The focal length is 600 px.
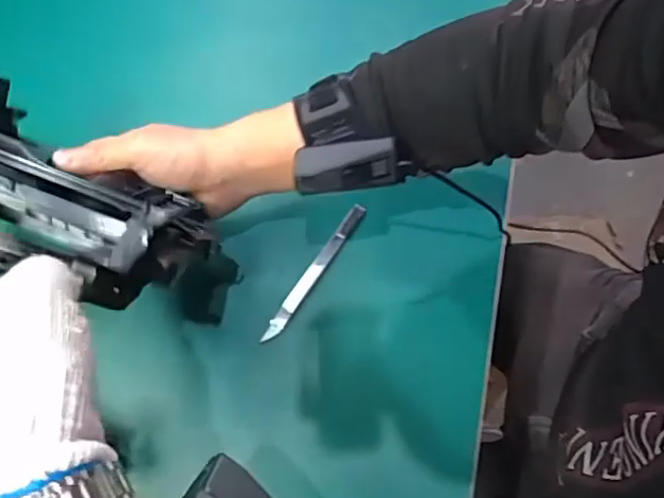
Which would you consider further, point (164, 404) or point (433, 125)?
point (164, 404)

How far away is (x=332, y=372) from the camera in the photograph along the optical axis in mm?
495

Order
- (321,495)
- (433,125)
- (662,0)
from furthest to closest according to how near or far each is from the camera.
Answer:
(321,495) > (433,125) > (662,0)

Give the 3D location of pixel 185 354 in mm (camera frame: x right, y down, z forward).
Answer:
(-123, 88, 501)

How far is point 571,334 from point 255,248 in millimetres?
334

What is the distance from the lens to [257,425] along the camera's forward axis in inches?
18.93

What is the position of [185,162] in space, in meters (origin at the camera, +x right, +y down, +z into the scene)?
(-0.104, -0.061, 0.423)

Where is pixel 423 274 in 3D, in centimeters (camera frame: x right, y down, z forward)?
(7.9, 2.2, 52.1)

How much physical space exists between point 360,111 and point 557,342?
1.117 feet

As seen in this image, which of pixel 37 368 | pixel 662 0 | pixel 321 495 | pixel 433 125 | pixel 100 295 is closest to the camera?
pixel 37 368

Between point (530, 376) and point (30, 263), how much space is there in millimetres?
480

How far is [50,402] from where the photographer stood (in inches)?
9.14

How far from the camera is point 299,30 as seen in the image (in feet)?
4.39

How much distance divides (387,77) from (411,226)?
15.5 centimetres

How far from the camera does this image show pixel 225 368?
0.50 meters

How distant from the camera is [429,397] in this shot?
0.50 meters

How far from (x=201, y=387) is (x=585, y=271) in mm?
431

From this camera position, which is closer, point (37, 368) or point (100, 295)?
point (37, 368)

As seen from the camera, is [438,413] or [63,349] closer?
[63,349]

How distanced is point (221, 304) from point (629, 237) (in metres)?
1.12

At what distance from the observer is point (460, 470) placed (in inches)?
18.81

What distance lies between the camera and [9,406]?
0.23 m

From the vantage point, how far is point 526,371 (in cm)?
59.8
